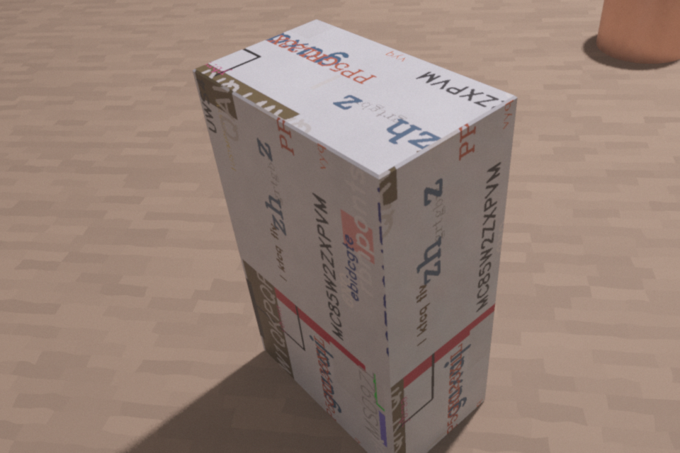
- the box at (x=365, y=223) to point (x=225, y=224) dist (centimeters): 25.8
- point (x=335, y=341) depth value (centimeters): 25.7
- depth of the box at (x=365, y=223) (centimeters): 19.1
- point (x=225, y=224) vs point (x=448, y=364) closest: point (x=448, y=364)
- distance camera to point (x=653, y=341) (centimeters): 32.8
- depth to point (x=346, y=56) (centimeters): 23.5
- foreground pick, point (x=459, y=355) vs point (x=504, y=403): point (x=459, y=355)
